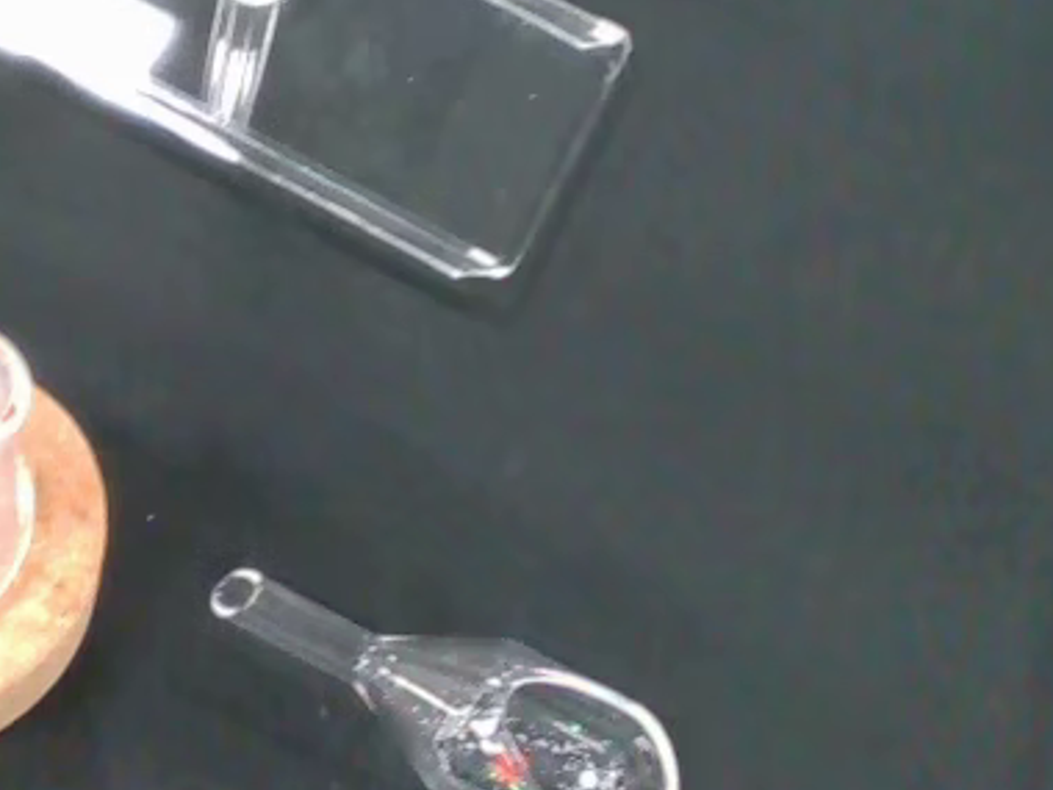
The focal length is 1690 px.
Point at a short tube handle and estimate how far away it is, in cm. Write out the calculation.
Position in the image: (297, 622)
Edge pixels: (219, 585), (359, 658)
Size in pixels = √((359 - 219)² + (658 - 585)²) = 158 px
Actual size ≈ 3.5 cm
Distance = focal length × actual size / size in pixels = 1690 × 3.5 / 158 = 37.4 cm
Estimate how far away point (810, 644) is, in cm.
40.2
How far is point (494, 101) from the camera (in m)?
0.468
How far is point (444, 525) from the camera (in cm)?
39.7
